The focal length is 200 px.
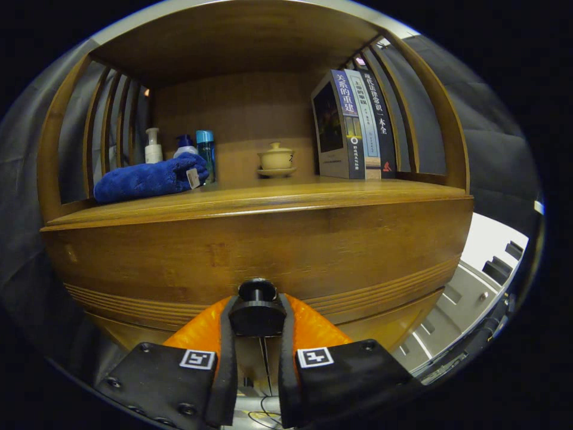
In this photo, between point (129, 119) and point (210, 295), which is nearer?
point (210, 295)

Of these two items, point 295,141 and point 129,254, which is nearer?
point 129,254

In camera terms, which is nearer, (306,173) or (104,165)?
(104,165)

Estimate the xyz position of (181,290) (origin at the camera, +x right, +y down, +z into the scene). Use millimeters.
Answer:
(-85, 72, 134)

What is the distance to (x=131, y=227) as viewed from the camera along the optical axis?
11.7 centimetres

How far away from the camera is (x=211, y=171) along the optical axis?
16.35 inches

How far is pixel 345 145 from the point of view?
0.305m

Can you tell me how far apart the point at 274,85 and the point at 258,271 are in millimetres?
557

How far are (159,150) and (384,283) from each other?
1.798 ft

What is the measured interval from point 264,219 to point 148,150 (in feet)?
1.469

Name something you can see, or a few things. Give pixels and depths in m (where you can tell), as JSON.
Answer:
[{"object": "white pump bottle", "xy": [153, 146], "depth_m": 0.379}, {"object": "drawer", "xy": [253, 257], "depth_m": 0.138}, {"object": "countertop", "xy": [289, 197]}, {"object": "blue-capped bottle", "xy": [184, 146], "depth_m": 0.394}]

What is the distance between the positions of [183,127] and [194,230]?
46.6cm

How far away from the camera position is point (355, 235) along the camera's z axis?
0.151 m

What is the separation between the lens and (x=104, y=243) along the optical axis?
11.4 cm

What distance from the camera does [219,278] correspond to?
137mm

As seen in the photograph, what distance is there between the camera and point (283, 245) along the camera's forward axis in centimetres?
14.1

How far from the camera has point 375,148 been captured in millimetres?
303

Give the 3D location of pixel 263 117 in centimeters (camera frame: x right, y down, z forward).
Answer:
(-5.2, -29.8, 46.0)
